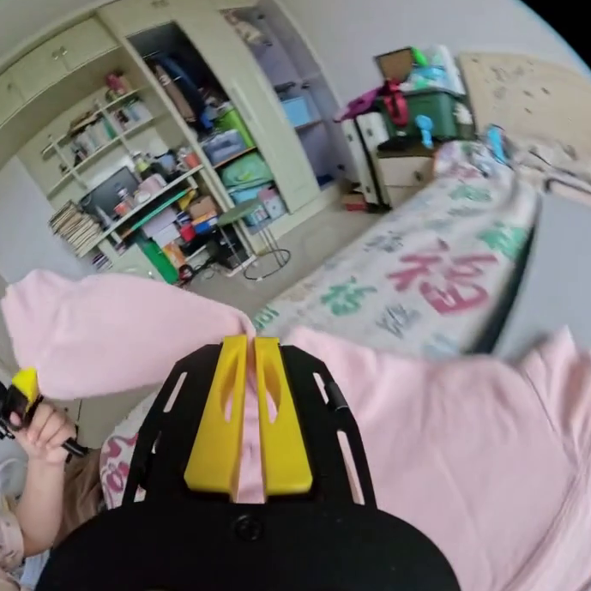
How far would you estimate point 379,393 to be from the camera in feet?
1.042

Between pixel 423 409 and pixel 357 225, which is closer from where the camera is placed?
pixel 423 409

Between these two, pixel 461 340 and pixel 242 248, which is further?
pixel 242 248

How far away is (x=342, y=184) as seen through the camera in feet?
9.361

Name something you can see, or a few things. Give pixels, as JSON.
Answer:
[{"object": "pink shirt", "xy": [492, 475]}, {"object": "shelves", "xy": [123, 127]}]

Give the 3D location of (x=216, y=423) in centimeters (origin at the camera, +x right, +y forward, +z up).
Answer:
(-2.4, 6.6, -4.0)

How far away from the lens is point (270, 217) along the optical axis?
2.581 m

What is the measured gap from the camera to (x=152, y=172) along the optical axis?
1.977m

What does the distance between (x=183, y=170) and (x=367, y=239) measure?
200.3cm

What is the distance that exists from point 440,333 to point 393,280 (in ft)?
0.615

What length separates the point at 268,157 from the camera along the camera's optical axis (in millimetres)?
2216

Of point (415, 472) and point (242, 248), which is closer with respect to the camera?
point (415, 472)

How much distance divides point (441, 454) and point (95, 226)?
2447mm

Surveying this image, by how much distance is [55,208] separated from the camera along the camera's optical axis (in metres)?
1.647

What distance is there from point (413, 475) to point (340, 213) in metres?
2.638

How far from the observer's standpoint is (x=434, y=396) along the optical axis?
280 mm

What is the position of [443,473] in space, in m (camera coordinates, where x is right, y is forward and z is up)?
(0.176, 0.195, -0.180)

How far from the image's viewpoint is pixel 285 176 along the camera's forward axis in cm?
239.1
